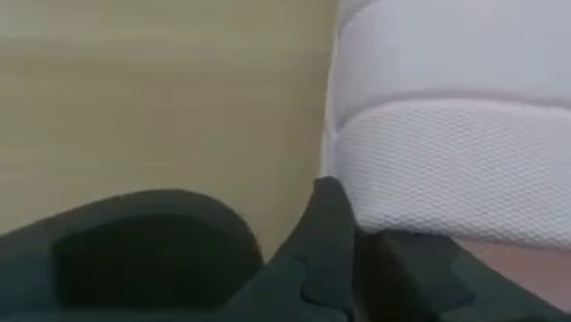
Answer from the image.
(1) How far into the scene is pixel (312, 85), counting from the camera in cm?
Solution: 22.5
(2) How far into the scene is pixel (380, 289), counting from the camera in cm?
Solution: 7.9
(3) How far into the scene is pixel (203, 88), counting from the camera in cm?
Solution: 22.0
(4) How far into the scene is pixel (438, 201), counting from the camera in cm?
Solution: 8.3
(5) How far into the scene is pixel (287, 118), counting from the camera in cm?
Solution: 21.7
